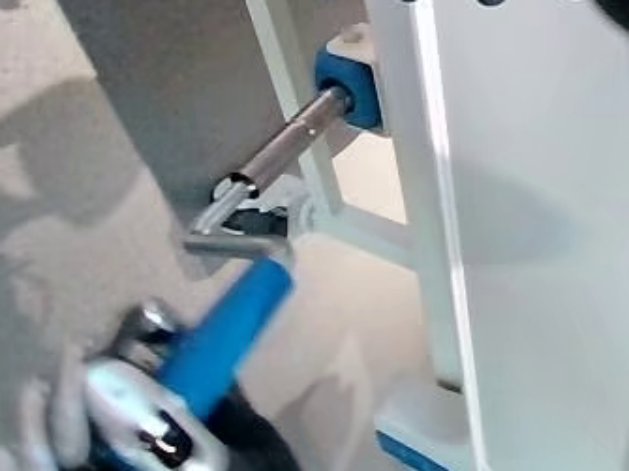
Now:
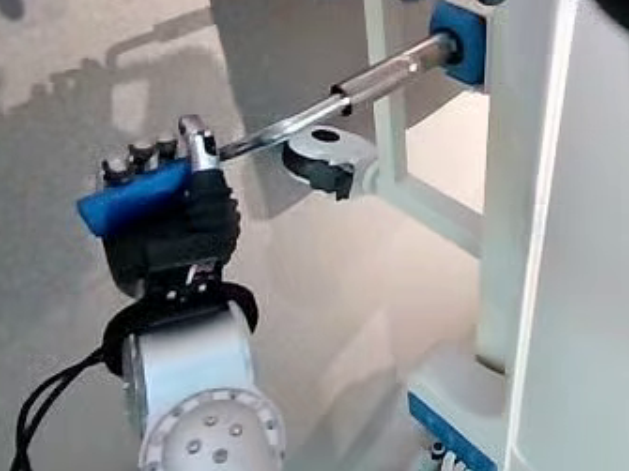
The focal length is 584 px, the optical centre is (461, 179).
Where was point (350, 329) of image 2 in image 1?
[317, 361]
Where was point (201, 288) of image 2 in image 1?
moved
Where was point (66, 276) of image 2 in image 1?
out of view
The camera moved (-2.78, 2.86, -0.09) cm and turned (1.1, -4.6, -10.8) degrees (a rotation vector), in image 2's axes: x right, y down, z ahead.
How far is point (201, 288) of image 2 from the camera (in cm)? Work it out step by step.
In image 1: it moved, so can't triangulate
Depth by eye ~ 32.9 cm
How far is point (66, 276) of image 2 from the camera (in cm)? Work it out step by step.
In image 1: out of view, so can't triangulate
Depth by eye ~ 62.8 cm
